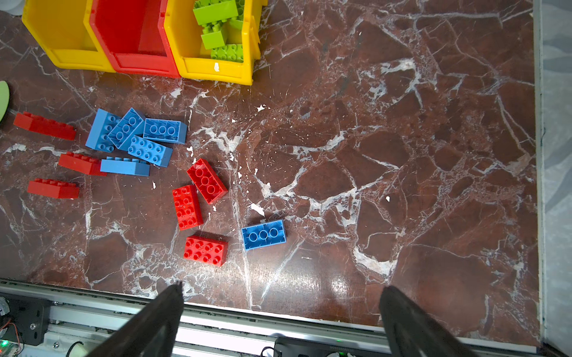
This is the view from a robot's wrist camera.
**Question:** From the camera's view, which way, left or right, would the gripper need to slide to meet the red lego at pixel x=209, y=185?
**Answer:** left

**Question:** If the blue brick at pixel x=161, y=130 slid straight toward the gripper, which way would it move across this image, left or right?
**Answer:** right

